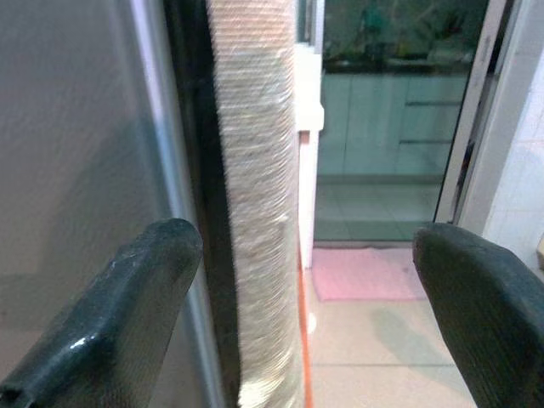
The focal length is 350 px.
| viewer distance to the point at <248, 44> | 98 mm |
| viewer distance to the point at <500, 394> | 65 mm |
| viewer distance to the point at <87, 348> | 55 mm |
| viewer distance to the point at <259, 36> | 99 mm |
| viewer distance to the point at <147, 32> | 97 mm |
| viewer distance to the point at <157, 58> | 100 mm |
